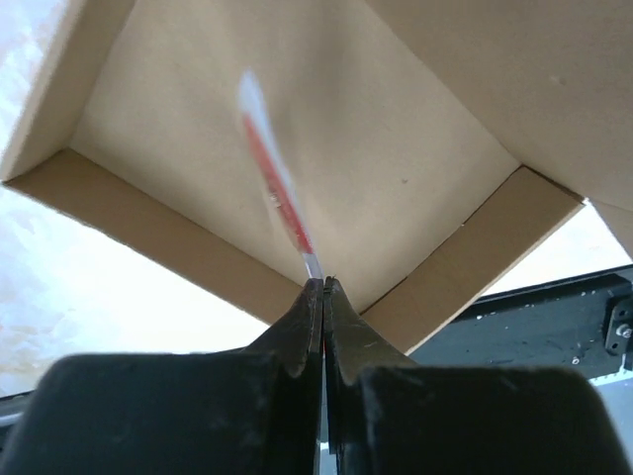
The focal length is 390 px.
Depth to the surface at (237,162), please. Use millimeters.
about 261 mm
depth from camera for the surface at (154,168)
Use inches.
about 10.0 in
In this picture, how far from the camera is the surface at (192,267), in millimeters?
about 240 mm
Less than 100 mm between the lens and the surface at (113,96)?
no
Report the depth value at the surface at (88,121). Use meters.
about 0.237 m
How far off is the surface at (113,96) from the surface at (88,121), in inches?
about 0.9 in
